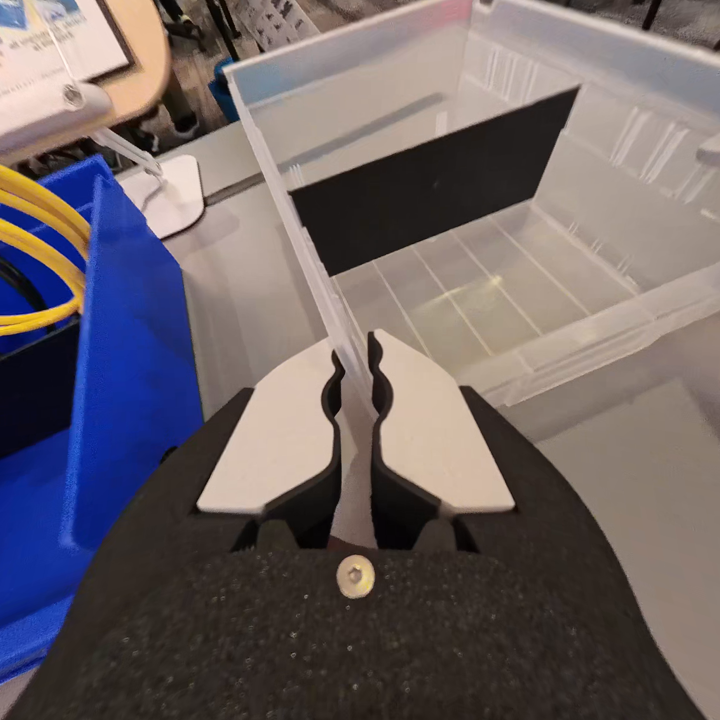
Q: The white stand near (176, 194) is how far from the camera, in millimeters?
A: 381 mm
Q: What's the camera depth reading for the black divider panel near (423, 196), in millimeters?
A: 214 mm
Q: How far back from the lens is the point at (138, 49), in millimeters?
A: 230 mm
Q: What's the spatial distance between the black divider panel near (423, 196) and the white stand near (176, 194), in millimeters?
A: 327 mm
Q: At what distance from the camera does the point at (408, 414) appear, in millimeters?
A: 85 mm
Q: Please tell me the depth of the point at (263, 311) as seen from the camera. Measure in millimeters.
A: 266 mm
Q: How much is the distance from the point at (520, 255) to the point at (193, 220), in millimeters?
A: 335 mm
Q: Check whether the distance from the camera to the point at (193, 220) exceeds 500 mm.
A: No
